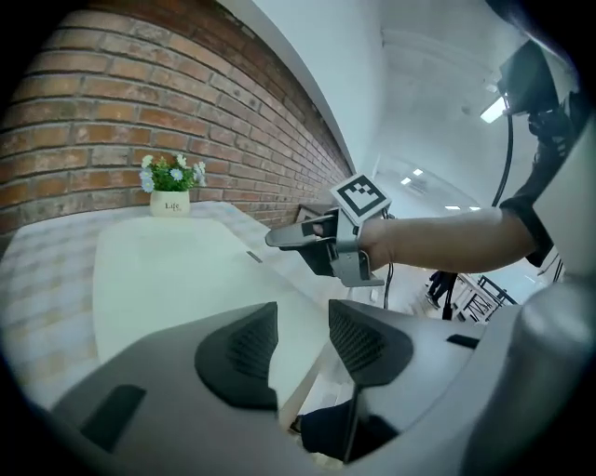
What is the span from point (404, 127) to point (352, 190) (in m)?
3.35

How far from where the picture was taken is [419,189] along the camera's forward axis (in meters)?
4.11

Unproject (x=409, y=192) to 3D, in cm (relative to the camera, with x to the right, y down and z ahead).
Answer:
(404.5, -159.0, 434.4)

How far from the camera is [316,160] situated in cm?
112.0

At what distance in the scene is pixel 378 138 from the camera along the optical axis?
2282 millimetres

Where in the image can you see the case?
[177, 270]

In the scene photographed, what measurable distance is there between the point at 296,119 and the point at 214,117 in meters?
0.50

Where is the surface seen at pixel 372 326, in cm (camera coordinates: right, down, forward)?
(4.1, 5.2, 6.6)

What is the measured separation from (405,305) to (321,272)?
7.717 feet

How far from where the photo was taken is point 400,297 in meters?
1.86

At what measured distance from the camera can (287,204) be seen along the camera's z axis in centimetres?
108.0

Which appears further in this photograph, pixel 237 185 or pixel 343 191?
pixel 237 185

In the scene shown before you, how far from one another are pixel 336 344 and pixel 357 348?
0.03 metres

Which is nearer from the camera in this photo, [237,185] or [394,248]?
[394,248]

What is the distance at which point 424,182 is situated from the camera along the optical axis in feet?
12.78

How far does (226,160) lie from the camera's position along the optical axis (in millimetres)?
495

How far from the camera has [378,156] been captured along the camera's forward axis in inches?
95.08

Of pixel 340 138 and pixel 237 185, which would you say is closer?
pixel 237 185
